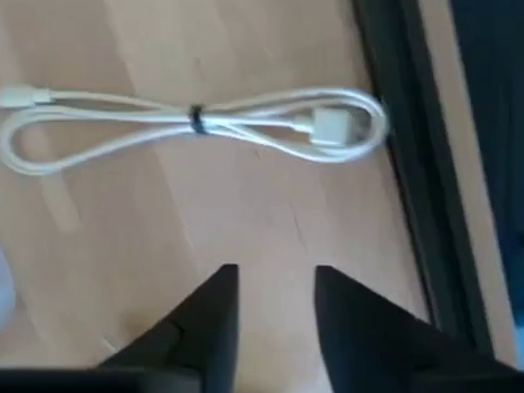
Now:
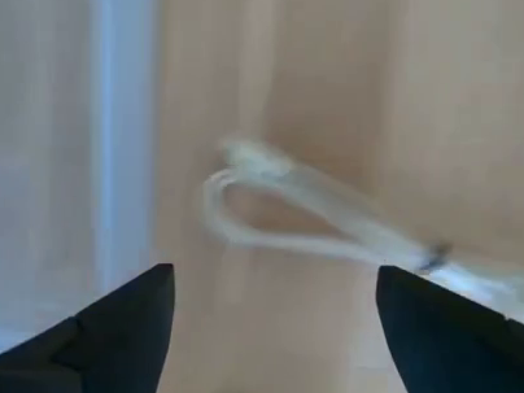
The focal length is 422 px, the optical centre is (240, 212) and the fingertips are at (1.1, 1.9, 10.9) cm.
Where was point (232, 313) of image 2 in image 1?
[73, 241]
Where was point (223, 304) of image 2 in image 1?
[63, 235]
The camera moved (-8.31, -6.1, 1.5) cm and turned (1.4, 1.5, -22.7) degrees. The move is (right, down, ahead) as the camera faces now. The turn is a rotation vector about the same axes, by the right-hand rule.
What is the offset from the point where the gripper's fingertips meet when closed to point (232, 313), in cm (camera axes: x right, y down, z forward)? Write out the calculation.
Same point in image 1: (73, 241)
Lens distortion: small
Corrected for the turn = (73, 241) rotated by (-1.4, -1.5, 22.7) degrees = (60, 182)
Disparity in x = 60 − 232 = -172 px
Pixels from centre = 60 − 240 = -180 px
Depth = (focal length × move right − pixels from centre × move ahead) ÷ disparity = (422 × (-8.31) − (-180) × 1.5) ÷ (-172) = (-3506.82 − (-270)) ÷ (-172) = -3236.82 ÷ (-172) = 18.8 cm
Right of the camera = (x − centre x) × depth ÷ focal length = (232 − 240) × 18.8 ÷ 422 = -0.4 cm
Down from the camera = (y − centre y) × depth ÷ focal length = (313 − 212) × 18.8 ÷ 422 = 4.5 cm
Offset = (right, down, depth) − fingertips = (-0.4, 4.5, 18.8) − (1.1, 1.9, 10.9) = (-1.5, 2.6, 7.9) cm
If I closed now, would that point be between the fingertips? no
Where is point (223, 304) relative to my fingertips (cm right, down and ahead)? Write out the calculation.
Same point in image 1: (63, 235)
Lens distortion: small
Corrected for the turn = (63, 235) rotated by (-1.4, -1.5, 22.7) degrees = (53, 172)
Disparity in x = 53 − 223 = -170 px
Pixels from centre = 53 − 240 = -187 px
Depth = (focal length × move right − pixels from centre × move ahead) ÷ disparity = (422 × (-8.31) − (-187) × 1.5) ÷ (-170) = (-3506.82 − (-280.5)) ÷ (-170) = -3226.32 ÷ (-170) = 19.0 cm
Right of the camera = (x − centre x) × depth ÷ focal length = (223 − 240) × 19.0 ÷ 422 = -0.8 cm
Down from the camera = (y − centre y) × depth ÷ focal length = (304 − 212) × 19.0 ÷ 422 = 4.1 cm
Offset = (right, down, depth) − fingertips = (-0.8, 4.1, 19.0) − (1.1, 1.9, 10.9) = (-1.9, 2.2, 8.1) cm
If I closed now, would that point be between the fingertips? no
